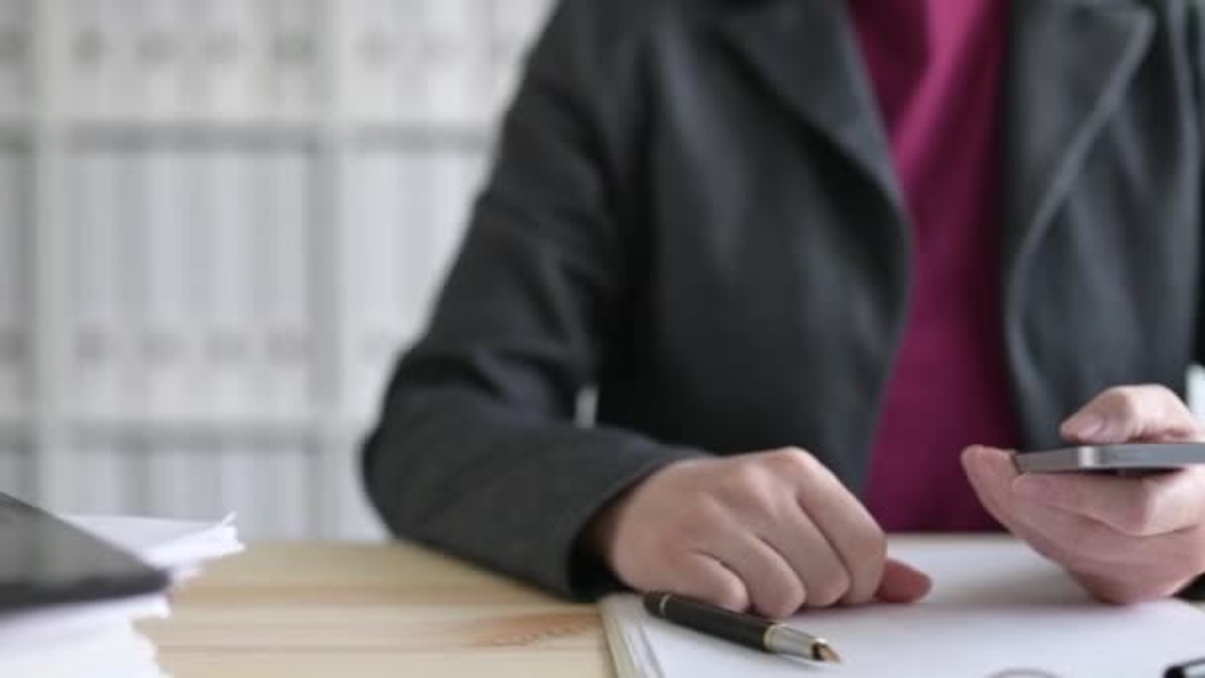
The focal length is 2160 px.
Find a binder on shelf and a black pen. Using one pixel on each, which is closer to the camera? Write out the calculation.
Binder on shelf: at (167, 282), depth ≈ 261.6 cm
Black pen: at (740, 627), depth ≈ 89.5 cm
Compare the depths: 89.5 < 261.6
Answer: black pen
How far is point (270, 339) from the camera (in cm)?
262.9
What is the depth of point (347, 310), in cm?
262.0
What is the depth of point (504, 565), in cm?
107.0
